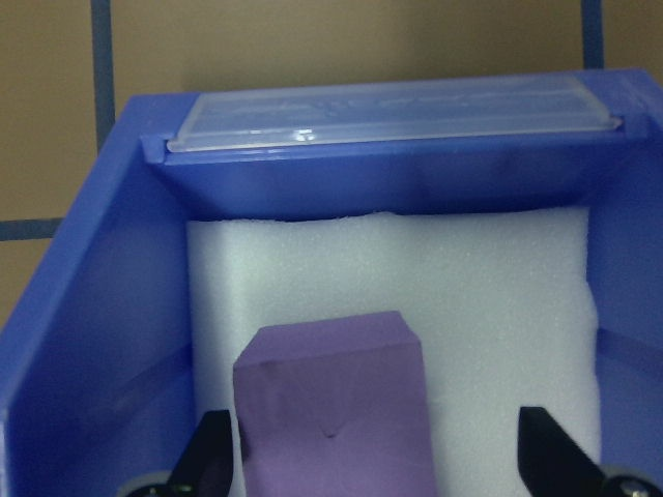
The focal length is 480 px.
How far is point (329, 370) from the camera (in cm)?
14.7
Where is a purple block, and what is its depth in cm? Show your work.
Position in the image: (332, 415)
Edges: (238, 423), (427, 402)
Apparent size = √((427 − 238)² + (423 − 402)²) = 190 px
Actual size ≈ 5.8 cm
Depth = focal length × actual size ÷ apparent size = 480 × 5.8 ÷ 190 = 14.7 cm
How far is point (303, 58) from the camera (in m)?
0.233
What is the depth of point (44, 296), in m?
0.121
